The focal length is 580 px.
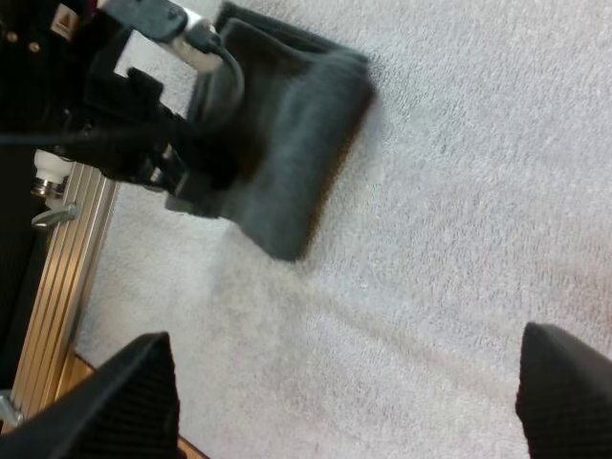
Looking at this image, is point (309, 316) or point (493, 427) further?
point (309, 316)

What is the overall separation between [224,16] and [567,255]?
1.174 ft

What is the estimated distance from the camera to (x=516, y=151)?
332 millimetres

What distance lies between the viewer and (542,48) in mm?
332

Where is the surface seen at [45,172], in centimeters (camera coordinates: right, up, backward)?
(-54.5, 13.5, -119.6)

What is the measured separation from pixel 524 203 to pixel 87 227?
0.456 meters

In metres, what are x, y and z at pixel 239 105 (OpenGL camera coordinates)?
(-0.059, 0.107, -0.468)

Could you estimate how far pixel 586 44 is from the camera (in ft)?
1.039

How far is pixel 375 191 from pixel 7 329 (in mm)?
1118

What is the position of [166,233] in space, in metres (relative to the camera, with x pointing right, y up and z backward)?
(-0.133, 0.004, -0.530)

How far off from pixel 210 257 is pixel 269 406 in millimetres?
135

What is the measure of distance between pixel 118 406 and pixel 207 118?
415 mm

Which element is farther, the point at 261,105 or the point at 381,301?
the point at 261,105

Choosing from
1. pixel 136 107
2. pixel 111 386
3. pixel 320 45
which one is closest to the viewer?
pixel 111 386

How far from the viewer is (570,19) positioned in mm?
325

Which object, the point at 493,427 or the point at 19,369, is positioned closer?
the point at 493,427

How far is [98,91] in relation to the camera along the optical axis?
1.148 ft

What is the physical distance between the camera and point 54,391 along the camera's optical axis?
612mm

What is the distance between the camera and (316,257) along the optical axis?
0.414m

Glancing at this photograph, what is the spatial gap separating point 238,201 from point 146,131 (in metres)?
0.110

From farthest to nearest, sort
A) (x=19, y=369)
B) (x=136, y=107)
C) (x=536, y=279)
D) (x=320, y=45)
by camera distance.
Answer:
(x=19, y=369) > (x=320, y=45) > (x=136, y=107) > (x=536, y=279)

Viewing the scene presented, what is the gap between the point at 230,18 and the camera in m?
0.497

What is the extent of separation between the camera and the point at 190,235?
0.508 metres
